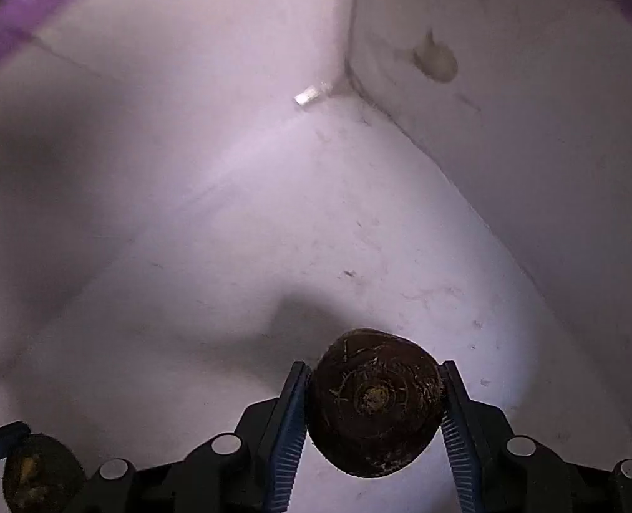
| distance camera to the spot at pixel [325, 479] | 13.4 centimetres |
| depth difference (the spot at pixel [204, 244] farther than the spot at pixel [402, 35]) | 3.9 centimetres |
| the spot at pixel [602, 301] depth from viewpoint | 11.3 centimetres |
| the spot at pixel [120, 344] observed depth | 14.5 centimetres |
